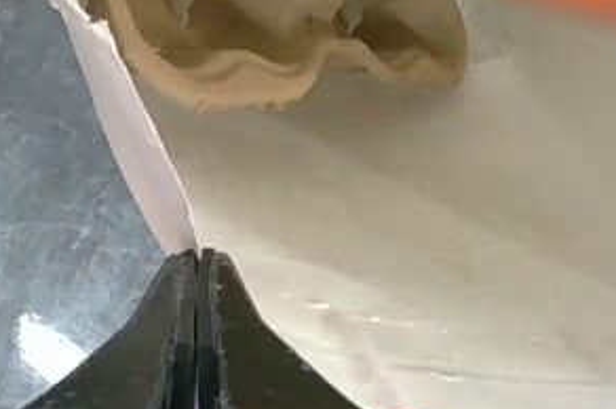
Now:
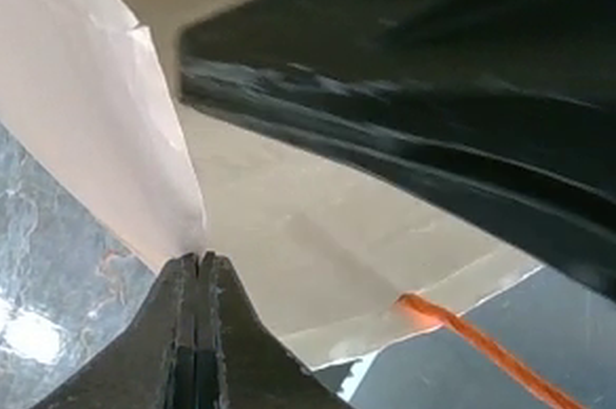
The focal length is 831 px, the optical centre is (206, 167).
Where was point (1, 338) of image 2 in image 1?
out of view
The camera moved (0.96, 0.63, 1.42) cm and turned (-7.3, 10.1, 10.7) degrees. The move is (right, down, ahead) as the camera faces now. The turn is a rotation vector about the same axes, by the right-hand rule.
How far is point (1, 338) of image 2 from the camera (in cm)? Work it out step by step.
In image 1: out of view, so can't triangulate
Estimated depth ≈ 40.6 cm
